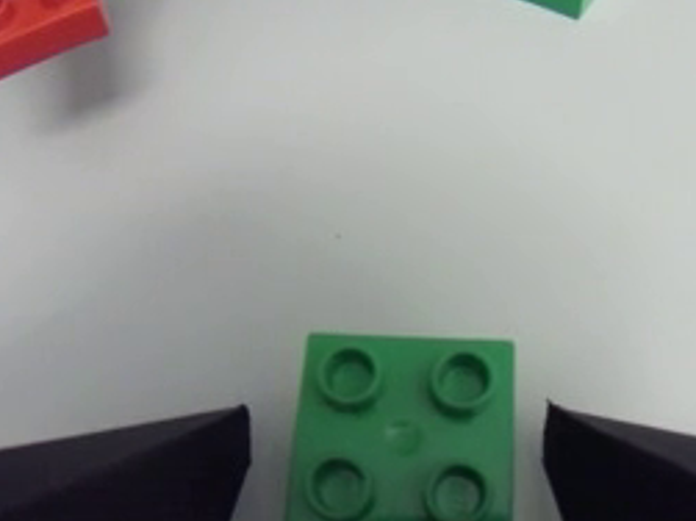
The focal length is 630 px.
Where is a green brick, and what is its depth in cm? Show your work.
Location: (403, 469)
Edges: (295, 437), (511, 447)
Apparent span = √((511 - 295)² + (447 - 437)²) = 216 px
Actual span ≈ 3.1 cm
Distance from the camera = focal length · actual span / apparent span = 630 · 3.1 / 216 = 9.0 cm
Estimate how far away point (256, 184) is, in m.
0.157
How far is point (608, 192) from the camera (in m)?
0.150
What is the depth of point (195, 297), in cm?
14.2
